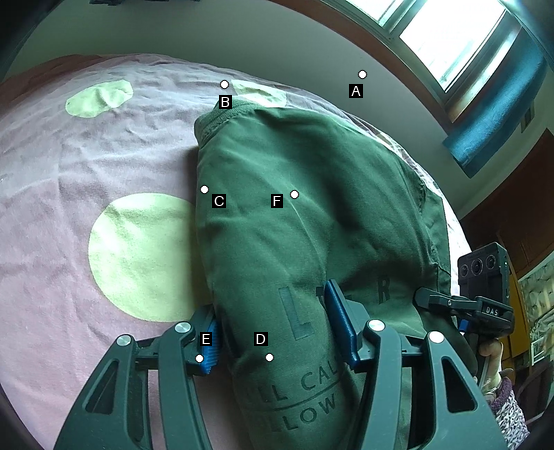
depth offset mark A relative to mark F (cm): 36.3
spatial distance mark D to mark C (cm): 8.9
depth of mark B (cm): 27.4
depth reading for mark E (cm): 6.3
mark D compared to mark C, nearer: mark D
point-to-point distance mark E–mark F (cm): 9.6
